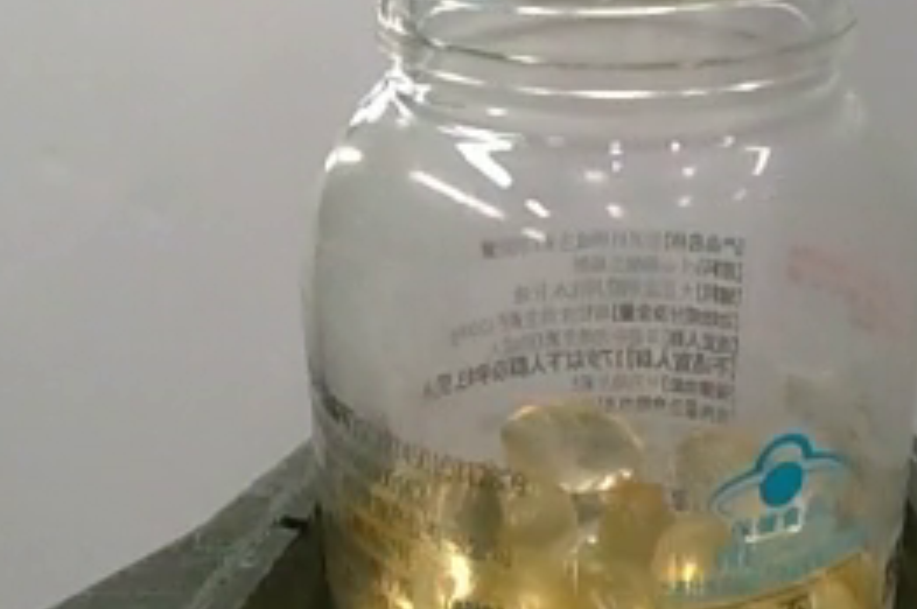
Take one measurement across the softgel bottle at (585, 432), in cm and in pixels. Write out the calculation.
Physical size ≈ 4.8 cm
Opposite edges: (316, 432), (908, 432)
Size in pixels = 908 - 316 = 592 px
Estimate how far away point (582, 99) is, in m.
0.096
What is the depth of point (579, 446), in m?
0.098
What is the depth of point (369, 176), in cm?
10.4
